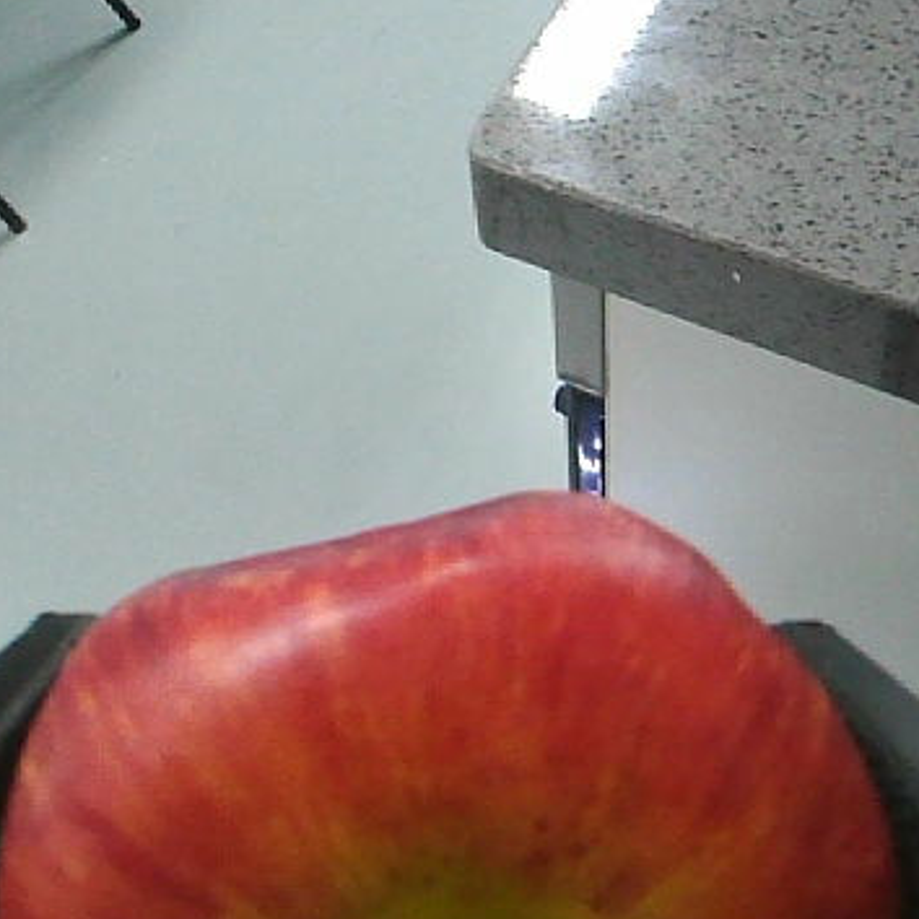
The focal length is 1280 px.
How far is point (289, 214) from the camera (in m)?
1.496
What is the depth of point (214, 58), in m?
1.650
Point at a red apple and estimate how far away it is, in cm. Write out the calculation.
Position in the image: (445, 808)
Endpoints: (16, 773), (868, 773)
Size in the image = 868 - 16 = 852 px
Real size ≈ 5.9 cm
Distance from the camera = focal length * real size / size in the image = 1280 * 5.9 / 852 = 8.9 cm
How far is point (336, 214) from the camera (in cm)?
148.9
